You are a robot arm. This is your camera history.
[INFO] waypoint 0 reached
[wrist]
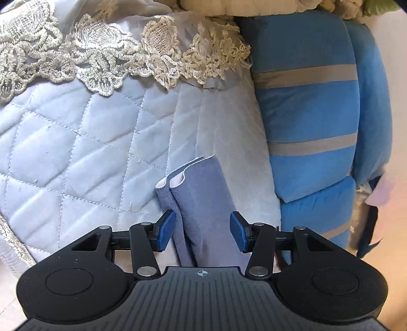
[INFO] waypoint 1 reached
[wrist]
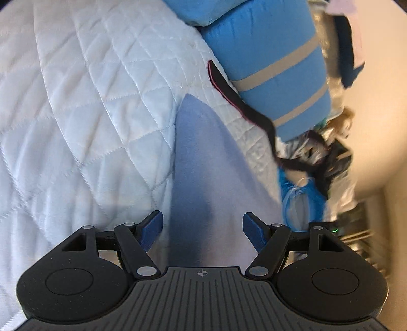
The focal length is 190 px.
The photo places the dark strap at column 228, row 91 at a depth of 41.3 cm.
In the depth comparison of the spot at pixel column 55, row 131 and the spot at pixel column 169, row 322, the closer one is the spot at pixel column 169, row 322.
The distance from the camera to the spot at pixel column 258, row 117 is 53.1 cm.
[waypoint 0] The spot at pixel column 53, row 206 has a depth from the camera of 9.6 cm.
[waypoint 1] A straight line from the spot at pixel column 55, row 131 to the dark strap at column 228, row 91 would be 39.1 cm long.
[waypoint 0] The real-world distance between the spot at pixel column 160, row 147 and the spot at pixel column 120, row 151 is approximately 4.5 cm.
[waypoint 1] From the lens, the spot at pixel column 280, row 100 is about 53.4 cm away.
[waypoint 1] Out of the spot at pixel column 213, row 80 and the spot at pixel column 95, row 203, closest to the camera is the spot at pixel column 95, row 203.
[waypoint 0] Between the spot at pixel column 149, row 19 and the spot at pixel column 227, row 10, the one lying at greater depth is the spot at pixel column 227, row 10.
